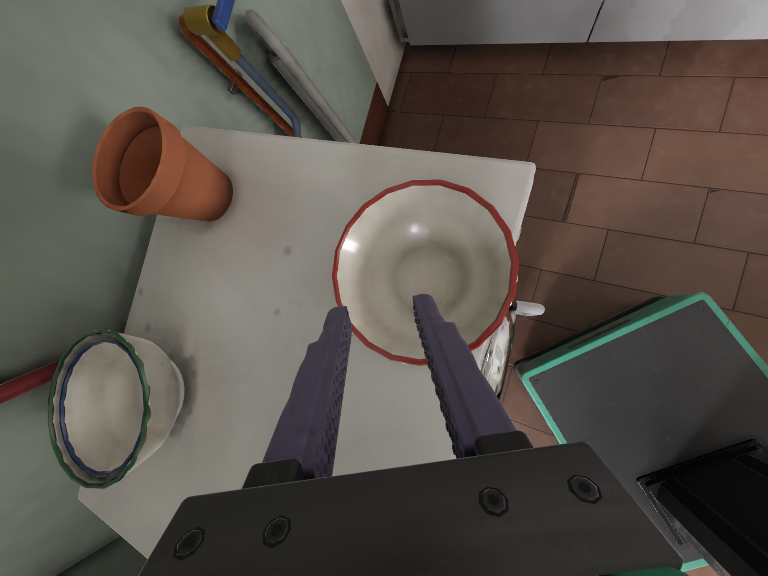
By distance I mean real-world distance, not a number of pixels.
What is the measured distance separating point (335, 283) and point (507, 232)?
0.143 m

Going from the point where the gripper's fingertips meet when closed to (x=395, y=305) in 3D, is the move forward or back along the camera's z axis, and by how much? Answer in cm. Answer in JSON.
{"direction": "forward", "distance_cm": 11.9}

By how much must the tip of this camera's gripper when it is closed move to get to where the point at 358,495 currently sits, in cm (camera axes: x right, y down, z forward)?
(-0.3, 2.3, -11.5)

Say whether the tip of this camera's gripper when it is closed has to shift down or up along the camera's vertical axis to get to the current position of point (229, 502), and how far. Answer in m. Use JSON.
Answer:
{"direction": "down", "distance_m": 0.026}

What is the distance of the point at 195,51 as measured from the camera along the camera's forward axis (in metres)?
0.460

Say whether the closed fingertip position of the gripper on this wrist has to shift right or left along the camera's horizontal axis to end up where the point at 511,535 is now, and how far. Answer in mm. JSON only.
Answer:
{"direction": "right", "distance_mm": 21}

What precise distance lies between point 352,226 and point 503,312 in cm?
14.3

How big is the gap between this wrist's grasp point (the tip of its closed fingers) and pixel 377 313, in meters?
0.109

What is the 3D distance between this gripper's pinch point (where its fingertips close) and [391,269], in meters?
0.132

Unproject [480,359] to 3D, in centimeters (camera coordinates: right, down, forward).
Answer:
(9.0, 6.6, 26.9)

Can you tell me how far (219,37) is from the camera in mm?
413

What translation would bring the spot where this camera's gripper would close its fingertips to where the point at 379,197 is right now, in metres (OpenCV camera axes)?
(-0.003, -0.092, 0.079)

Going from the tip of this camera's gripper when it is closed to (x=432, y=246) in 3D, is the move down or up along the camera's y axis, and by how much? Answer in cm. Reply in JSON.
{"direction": "up", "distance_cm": 5.6}

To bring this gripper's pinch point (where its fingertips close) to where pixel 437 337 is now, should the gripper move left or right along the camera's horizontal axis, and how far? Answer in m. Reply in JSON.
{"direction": "right", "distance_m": 0.023}

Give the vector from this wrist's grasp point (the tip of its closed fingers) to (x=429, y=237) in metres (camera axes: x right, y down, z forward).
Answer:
(0.046, -0.064, 0.116)

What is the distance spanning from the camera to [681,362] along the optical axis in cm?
57.8

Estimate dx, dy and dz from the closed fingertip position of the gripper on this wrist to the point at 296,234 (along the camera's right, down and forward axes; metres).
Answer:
(-0.102, -0.078, 0.176)

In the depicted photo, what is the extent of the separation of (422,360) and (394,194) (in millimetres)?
140

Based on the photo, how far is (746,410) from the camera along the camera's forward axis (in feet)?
1.778

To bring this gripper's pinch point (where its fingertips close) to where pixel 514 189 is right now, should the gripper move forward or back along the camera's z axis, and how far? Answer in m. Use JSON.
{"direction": "forward", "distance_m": 0.104}
